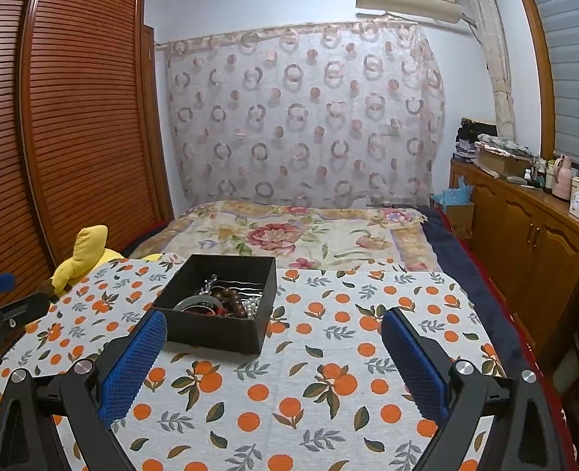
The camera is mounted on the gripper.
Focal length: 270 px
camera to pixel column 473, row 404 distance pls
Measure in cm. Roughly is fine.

The camera is 5 cm from pixel column 473, row 404.

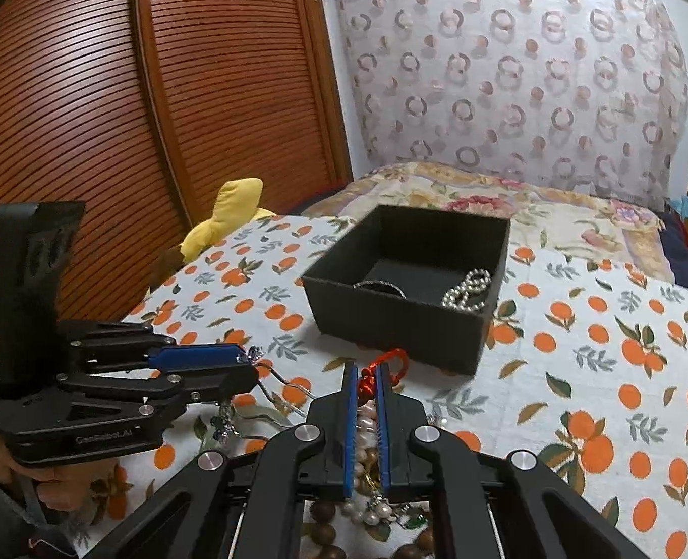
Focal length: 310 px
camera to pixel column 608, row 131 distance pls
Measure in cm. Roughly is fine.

The camera is 118 cm from pixel column 608, row 131.

